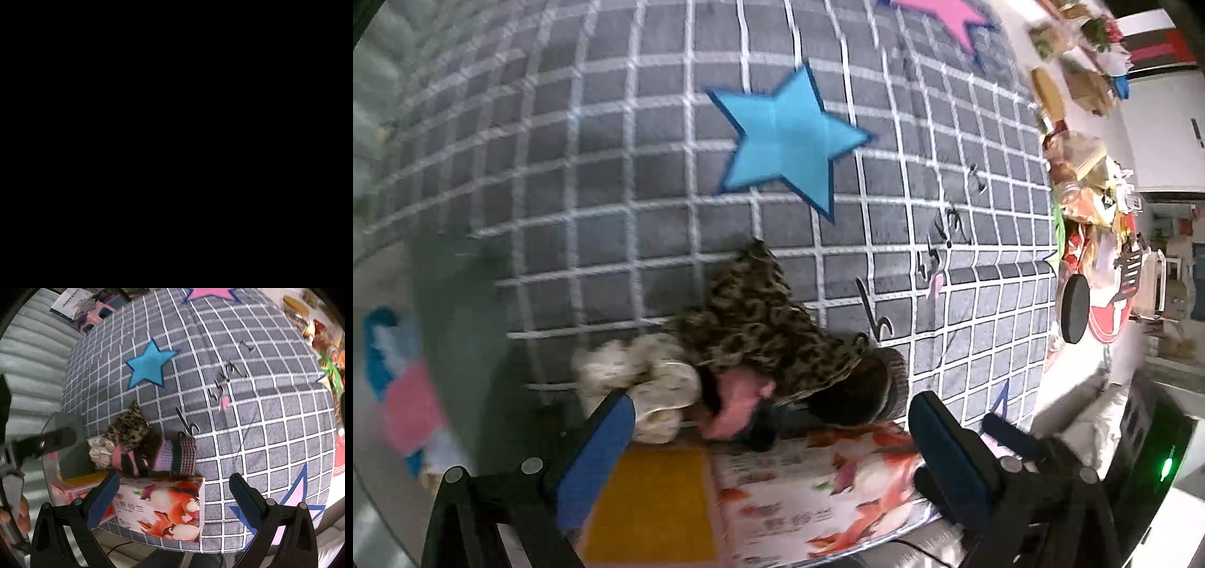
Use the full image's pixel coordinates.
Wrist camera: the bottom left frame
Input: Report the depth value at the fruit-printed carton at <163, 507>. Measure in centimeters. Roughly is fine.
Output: 16
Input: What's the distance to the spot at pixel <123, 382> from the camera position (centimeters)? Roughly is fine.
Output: 26
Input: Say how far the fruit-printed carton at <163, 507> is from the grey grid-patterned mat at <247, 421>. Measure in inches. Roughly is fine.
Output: 7
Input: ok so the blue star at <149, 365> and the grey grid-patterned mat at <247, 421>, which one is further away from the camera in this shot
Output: blue star
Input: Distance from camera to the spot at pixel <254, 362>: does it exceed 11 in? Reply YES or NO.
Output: NO
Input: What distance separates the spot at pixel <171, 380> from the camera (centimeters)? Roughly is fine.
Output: 23
